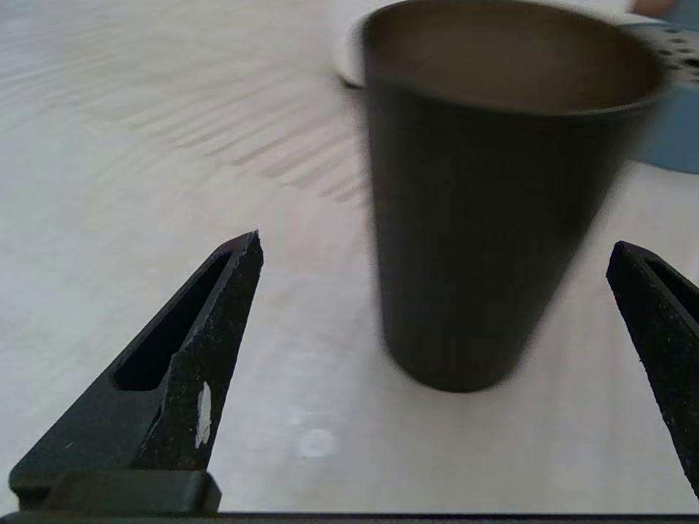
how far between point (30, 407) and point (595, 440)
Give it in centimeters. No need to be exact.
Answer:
21 cm
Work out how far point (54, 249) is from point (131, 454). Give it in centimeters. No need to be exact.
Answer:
22 cm
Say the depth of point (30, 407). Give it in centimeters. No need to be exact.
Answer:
18 cm
